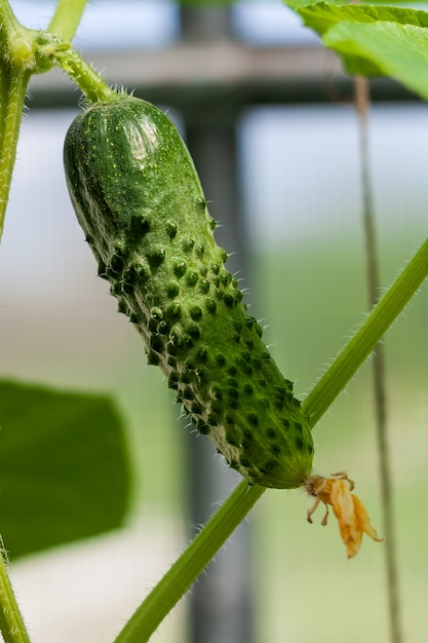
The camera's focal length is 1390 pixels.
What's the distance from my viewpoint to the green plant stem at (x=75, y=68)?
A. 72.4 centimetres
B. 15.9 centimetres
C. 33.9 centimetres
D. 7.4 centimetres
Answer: C.
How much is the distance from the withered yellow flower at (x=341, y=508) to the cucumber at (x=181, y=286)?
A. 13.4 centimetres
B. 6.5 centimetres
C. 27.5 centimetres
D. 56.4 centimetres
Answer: B.
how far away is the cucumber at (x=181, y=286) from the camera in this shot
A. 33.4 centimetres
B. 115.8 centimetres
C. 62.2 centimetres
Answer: A.
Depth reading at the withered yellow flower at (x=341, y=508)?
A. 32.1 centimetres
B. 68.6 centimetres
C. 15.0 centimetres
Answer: A.
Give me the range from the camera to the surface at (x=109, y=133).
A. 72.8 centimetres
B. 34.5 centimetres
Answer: B.
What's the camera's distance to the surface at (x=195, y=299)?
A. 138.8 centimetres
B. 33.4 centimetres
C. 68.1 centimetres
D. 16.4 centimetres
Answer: B.
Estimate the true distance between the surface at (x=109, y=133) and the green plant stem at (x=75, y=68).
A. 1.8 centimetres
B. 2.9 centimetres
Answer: A.
